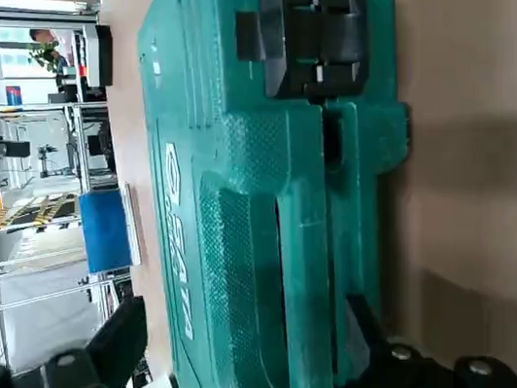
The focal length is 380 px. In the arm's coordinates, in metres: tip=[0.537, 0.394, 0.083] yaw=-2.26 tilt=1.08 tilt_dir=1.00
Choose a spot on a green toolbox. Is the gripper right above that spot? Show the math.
Green toolbox: at (277, 121)
Where the gripper would land: (394, 256)
Gap right in the picture: about 0.005 m (measured parallel to the ground, though from here the point appears left of the landing spot)
Gap up in the picture: about 0.074 m
Picture right, in the arm's axes = (cos(yaw), sin(yaw)) = (cos(-2.26), sin(-2.26)) = (-0.636, -0.772)
Picture up, in the arm's axes = (-sin(yaw), cos(yaw)) = (0.772, -0.636)
Move = gap right * picture right + gap up * picture up = 0.005 * (-0.636, -0.772) + 0.074 * (0.772, -0.636) = (0.054, -0.051) m
Goal = tip + move = (0.537, 0.394) + (0.054, -0.051) = (0.591, 0.343) m
Distance to move = sqrt(0.054^2 + (-0.051)^2) = 0.074 m
Lined up (within 0.02 m)? 0.074 >= 0.02, so no
